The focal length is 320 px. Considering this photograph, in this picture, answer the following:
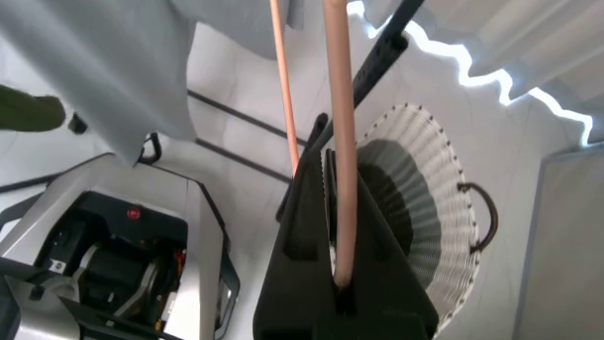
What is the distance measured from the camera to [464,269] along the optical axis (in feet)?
2.18

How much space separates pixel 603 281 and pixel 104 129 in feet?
4.43

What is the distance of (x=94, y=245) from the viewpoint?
75.5cm

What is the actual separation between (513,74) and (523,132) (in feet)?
0.76

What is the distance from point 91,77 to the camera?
0.48 m

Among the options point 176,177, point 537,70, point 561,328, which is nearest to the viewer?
point 176,177

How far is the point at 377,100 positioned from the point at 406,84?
0.461 feet

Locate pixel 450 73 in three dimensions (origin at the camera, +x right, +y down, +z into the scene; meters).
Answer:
(0.591, -0.384, 1.273)

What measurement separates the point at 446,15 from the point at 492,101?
40.1cm

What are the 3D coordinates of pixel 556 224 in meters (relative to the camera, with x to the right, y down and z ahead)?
(0.893, 0.191, 1.115)

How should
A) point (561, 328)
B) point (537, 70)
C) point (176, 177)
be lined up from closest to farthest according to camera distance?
point (176, 177), point (561, 328), point (537, 70)

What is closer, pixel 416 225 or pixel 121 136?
pixel 121 136

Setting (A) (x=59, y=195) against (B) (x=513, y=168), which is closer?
(A) (x=59, y=195)

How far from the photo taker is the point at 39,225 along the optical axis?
0.70 meters

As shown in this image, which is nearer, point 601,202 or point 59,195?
point 59,195

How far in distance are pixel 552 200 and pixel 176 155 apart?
134.9cm

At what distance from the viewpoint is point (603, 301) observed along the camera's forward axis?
0.91m

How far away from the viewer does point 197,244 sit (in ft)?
2.46

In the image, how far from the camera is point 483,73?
49.56 inches

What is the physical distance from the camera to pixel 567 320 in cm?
96.7

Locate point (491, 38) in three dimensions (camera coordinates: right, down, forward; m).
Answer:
(0.685, -0.476, 1.149)

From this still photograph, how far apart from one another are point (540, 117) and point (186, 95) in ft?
4.47

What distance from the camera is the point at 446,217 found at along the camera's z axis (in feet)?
2.50
